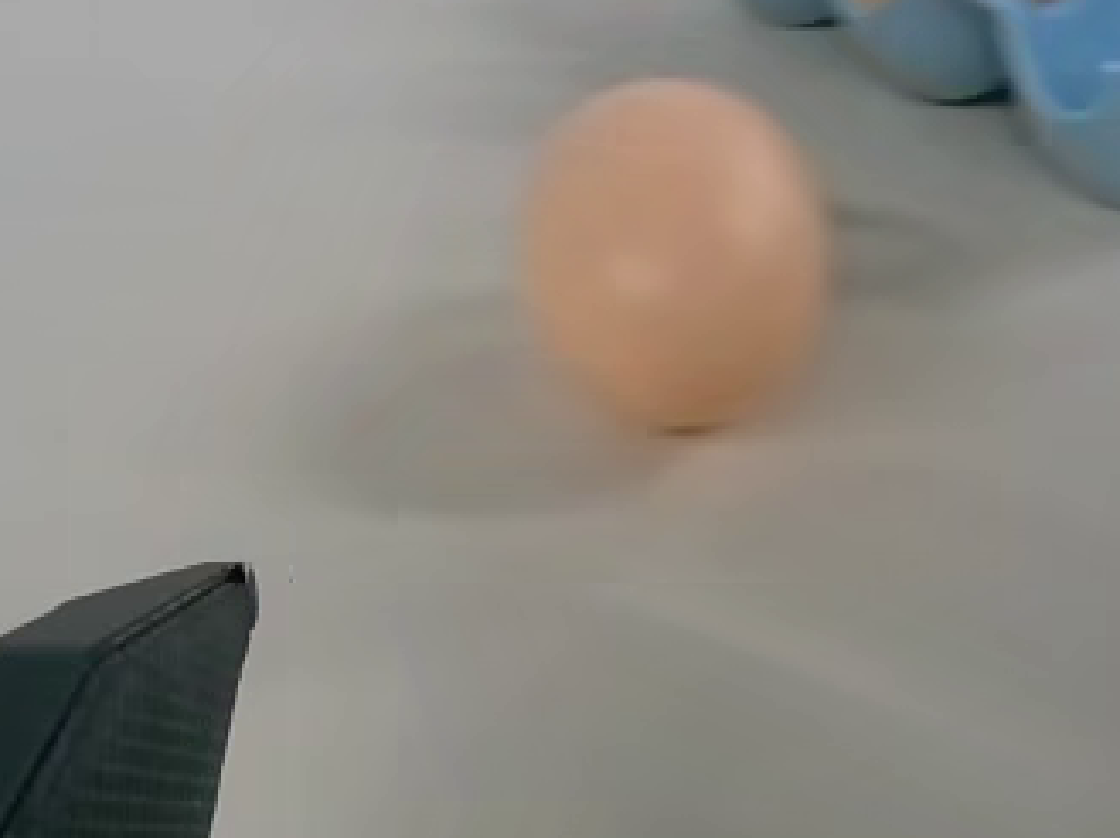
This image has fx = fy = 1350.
Need depth of the loose egg located at 679,250 from the camera.
1) 4.3 cm
2) 8.3 cm
3) 15.9 cm
4) 2.2 cm

3

Would the loose egg located at 679,250 go between two walls 1.8 cm apart?
1) No
2) Yes

1

